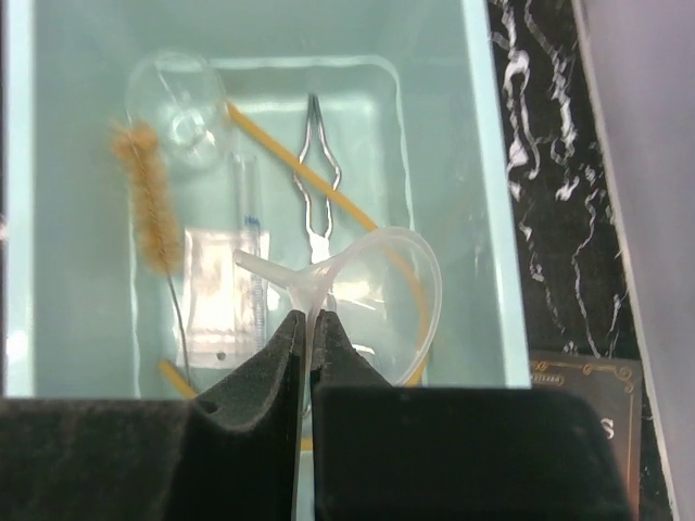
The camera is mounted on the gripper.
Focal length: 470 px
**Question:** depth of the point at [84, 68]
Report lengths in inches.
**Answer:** I'd say 9.3 inches.

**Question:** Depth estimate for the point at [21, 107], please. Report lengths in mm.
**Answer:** 192 millimetres.

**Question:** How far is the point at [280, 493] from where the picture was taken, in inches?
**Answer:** The camera is 2.7 inches from the point at [280, 493].

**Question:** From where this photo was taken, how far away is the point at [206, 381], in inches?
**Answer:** It's 12.6 inches away.

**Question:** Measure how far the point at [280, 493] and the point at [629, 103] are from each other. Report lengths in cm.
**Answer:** Close to 43.4 centimetres.

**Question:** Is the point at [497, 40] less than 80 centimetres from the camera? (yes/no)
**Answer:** Yes

